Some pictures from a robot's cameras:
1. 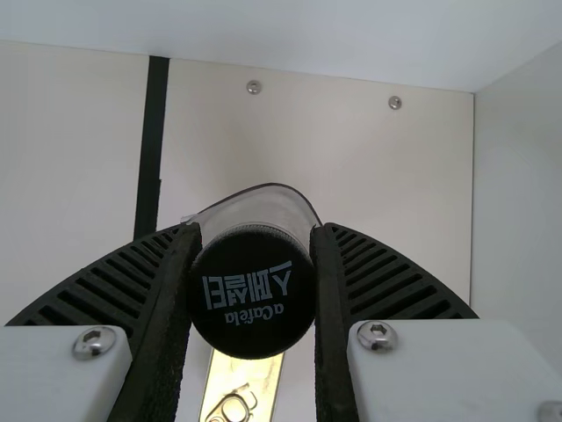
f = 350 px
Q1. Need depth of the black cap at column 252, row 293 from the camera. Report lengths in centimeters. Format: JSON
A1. {"value_cm": 9.4}

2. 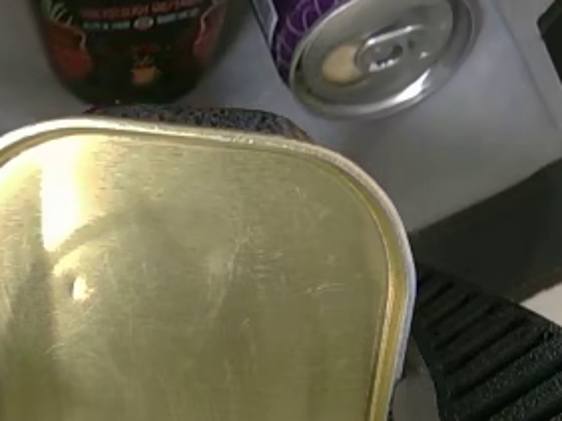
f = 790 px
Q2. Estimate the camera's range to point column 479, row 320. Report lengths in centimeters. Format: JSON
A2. {"value_cm": 10.1}

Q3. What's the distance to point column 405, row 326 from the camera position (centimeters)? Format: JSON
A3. {"value_cm": 9.7}

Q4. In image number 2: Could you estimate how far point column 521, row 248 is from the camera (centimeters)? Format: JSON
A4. {"value_cm": 21.7}

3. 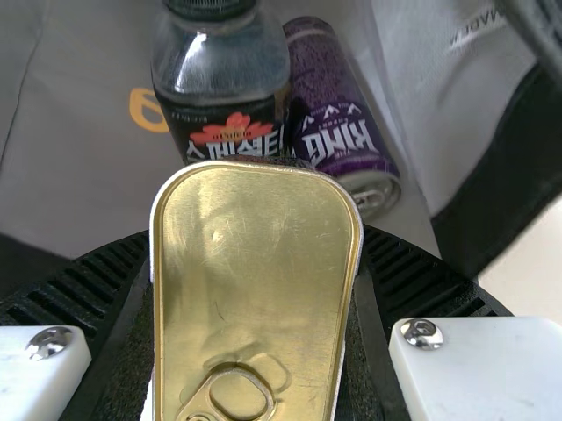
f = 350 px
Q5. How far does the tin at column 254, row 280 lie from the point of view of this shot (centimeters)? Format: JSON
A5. {"value_cm": 9.7}

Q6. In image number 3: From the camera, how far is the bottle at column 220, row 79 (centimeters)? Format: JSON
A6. {"value_cm": 15.5}

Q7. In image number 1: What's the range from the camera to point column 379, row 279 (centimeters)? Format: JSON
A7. {"value_cm": 8.6}

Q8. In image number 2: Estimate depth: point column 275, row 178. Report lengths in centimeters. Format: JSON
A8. {"value_cm": 9.3}

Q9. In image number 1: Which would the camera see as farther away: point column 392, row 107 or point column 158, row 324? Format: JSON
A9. {"value": "point column 392, row 107"}

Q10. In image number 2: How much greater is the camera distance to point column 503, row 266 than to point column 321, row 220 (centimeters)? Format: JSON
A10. {"value_cm": 12.8}

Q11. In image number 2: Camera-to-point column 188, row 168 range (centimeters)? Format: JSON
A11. {"value_cm": 9.2}

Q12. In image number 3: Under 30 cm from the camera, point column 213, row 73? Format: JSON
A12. {"value": true}

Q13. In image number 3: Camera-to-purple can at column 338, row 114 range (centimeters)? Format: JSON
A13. {"value_cm": 19.2}

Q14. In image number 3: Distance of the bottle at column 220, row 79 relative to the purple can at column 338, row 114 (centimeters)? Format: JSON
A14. {"value_cm": 7.0}

